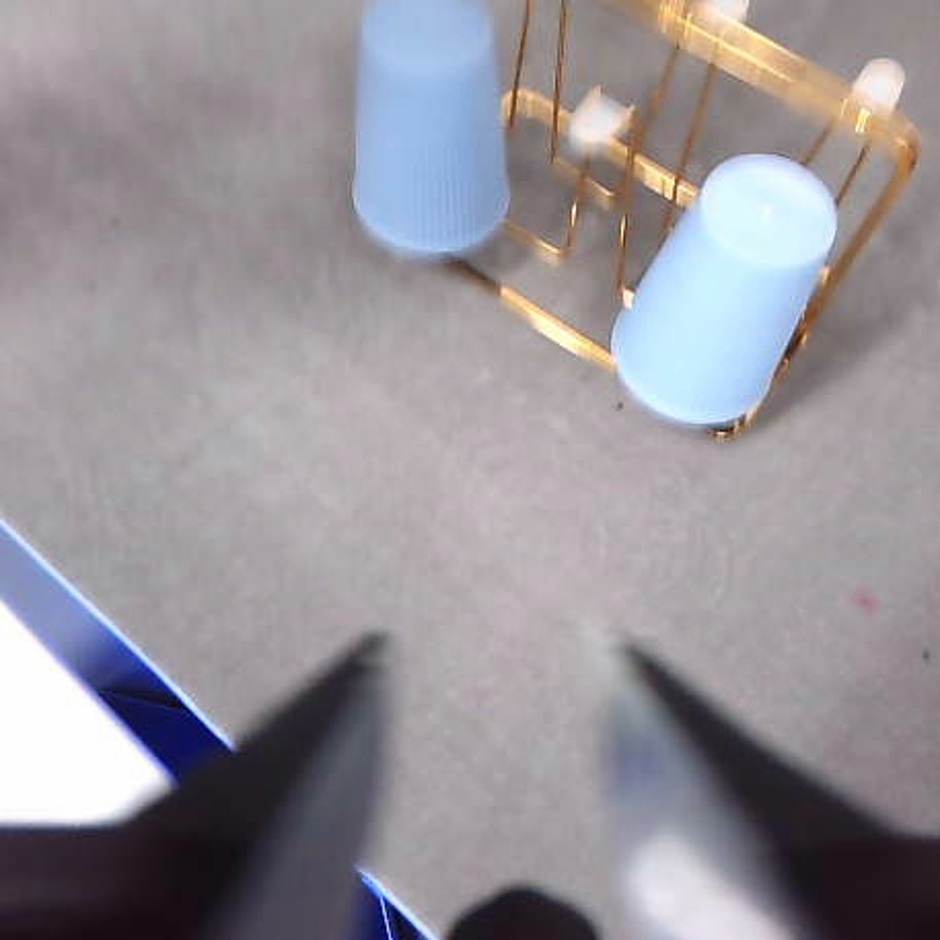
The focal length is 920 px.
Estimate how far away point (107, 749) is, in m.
0.426
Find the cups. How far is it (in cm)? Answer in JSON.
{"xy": [428, 124], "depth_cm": 39.9}
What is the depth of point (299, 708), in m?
0.102
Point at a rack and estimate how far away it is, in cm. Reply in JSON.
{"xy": [546, 319], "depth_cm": 51.4}
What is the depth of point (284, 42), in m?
0.580
